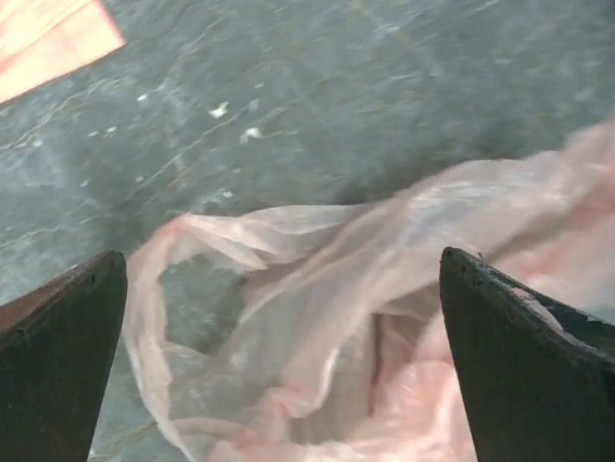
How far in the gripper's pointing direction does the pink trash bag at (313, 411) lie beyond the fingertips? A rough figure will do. 1 cm
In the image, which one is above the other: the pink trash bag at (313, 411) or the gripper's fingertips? The gripper's fingertips
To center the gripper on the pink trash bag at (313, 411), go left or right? Right
